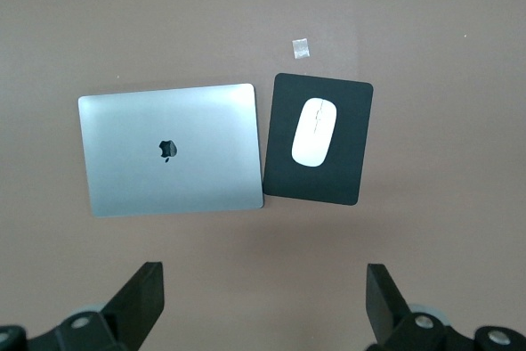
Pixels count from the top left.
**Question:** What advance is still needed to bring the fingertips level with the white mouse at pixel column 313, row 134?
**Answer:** around 16.2 inches

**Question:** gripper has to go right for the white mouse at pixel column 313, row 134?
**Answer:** yes

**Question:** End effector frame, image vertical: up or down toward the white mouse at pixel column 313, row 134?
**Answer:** up

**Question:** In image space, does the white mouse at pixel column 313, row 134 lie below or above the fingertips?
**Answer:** above

